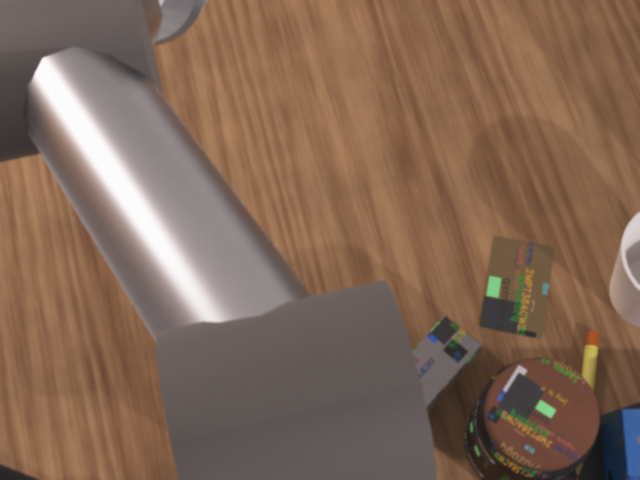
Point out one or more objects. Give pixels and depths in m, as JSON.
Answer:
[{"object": "jar", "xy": [532, 422], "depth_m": 0.751}]

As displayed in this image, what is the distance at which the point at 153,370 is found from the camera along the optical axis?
895mm

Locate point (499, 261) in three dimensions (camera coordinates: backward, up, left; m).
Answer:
(-0.924, -0.019, -0.158)

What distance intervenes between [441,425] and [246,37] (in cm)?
41.3

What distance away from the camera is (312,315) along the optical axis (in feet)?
1.212

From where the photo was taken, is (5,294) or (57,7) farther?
(5,294)

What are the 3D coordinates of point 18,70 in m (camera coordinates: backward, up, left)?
(-0.467, 0.075, 0.134)

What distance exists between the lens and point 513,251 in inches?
36.49

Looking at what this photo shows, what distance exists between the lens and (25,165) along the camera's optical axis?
0.967 metres

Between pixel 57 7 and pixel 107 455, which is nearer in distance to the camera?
pixel 57 7

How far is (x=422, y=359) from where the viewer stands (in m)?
0.849

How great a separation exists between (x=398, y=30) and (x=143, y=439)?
17.75 inches

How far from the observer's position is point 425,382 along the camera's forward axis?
2.763 feet

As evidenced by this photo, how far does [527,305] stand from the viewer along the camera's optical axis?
0.909 meters

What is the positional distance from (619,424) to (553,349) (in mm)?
102

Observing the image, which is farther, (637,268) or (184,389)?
(637,268)

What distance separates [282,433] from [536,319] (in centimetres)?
58.8

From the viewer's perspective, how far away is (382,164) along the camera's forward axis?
37.82 inches
